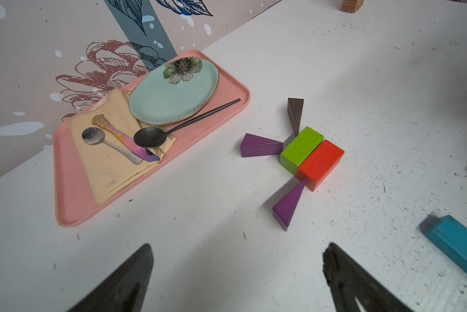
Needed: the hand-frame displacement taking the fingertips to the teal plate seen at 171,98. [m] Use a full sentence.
For the jaws to reach the teal plate seen at 171,98, they need to travel 0.143 meters left, 0.004 meters up and 0.331 meters forward.
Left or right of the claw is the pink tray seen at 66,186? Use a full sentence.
The side of the gripper that the pink tray seen at 66,186 is on is the left.
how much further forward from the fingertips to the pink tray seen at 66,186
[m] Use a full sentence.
The fingertips would come level with the pink tray seen at 66,186 after a forward move of 0.194 meters.
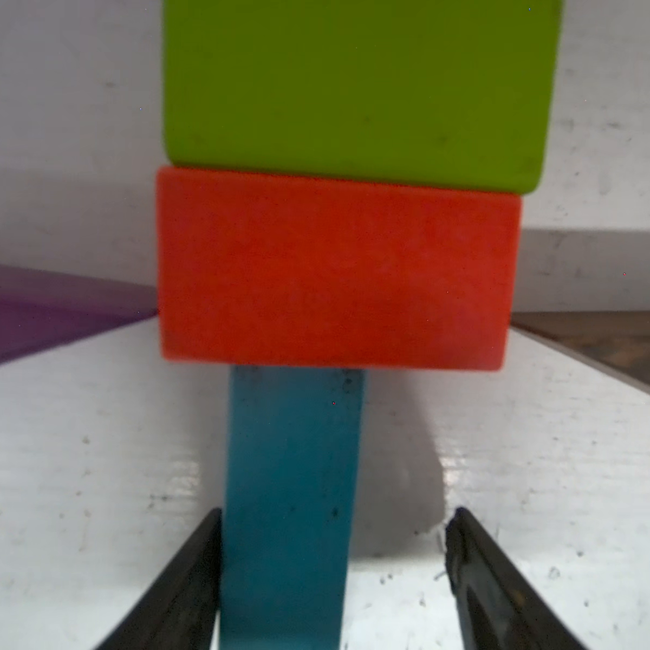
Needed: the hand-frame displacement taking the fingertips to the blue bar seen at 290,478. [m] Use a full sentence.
For the jaws to reach the blue bar seen at 290,478, they need to travel 0.010 meters left, 0.023 meters up and 0.006 meters back.
